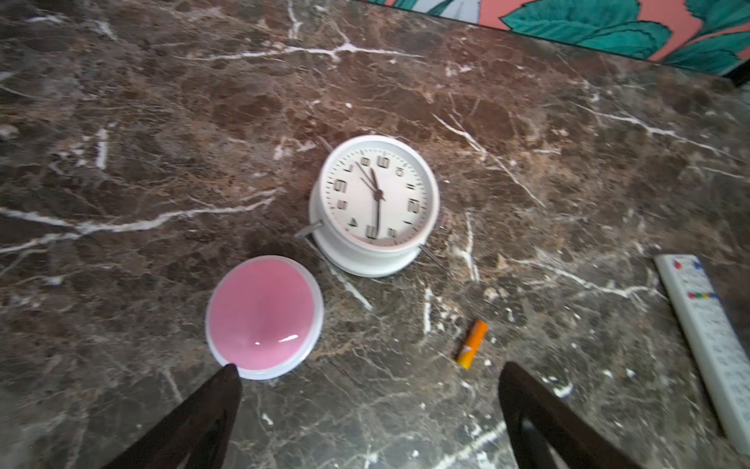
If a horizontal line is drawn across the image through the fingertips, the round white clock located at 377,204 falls above it.
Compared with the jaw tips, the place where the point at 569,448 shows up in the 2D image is lower.
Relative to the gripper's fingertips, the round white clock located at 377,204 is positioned 11 mm to the right, 5 mm up and 141 mm forward.
